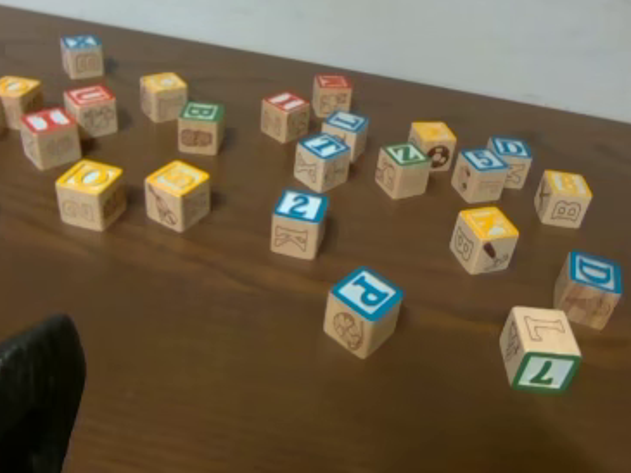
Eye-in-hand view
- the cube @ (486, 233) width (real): 43 mm.
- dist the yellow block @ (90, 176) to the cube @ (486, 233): 252 mm.
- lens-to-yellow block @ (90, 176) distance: 349 mm.
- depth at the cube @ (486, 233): 361 mm.
